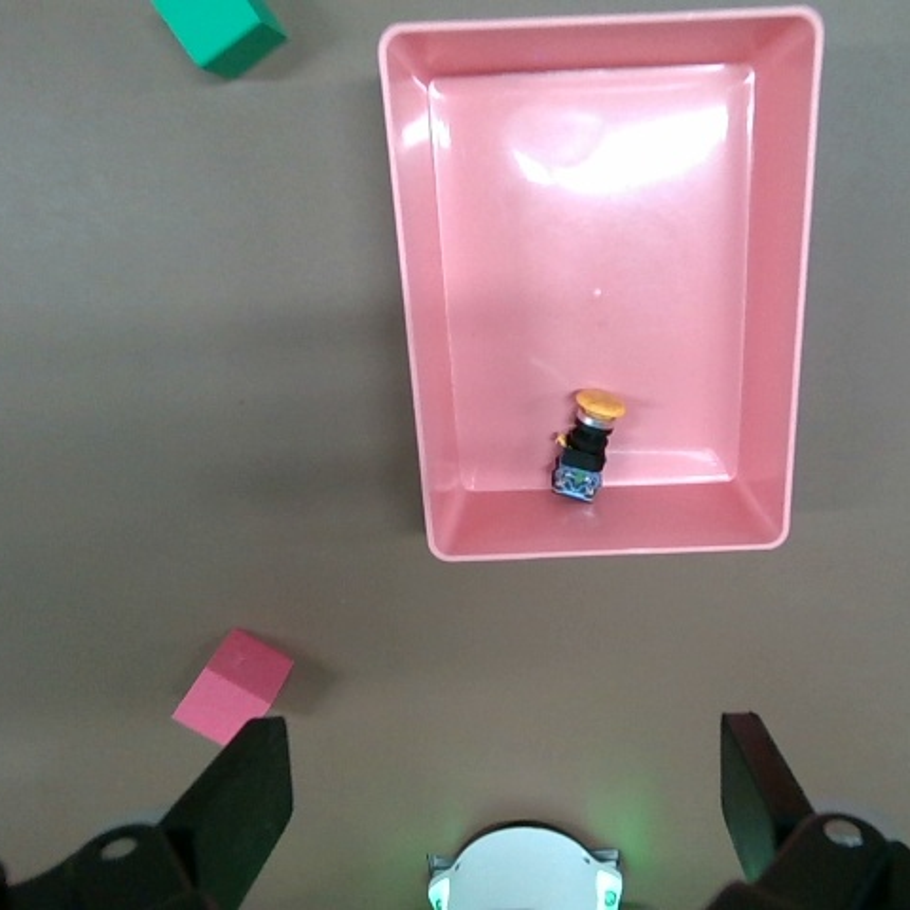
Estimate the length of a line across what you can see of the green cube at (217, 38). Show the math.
True size ≈ 6.5 cm
Opposite edges: (177, 38), (285, 38)
Size in pixels = 285 − 177 = 108 px
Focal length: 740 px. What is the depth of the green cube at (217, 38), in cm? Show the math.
Distance = focal length × true size ÷ size in pixels = 740 × 6.5 ÷ 108 = 44.5 cm
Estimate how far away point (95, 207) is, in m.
0.513
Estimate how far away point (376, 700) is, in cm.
65.2
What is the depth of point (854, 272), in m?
0.529
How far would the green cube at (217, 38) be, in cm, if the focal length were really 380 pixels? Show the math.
Distance = focal length × true size ÷ size in pixels = 380 × 6.5 ÷ 108 = 22.9 cm
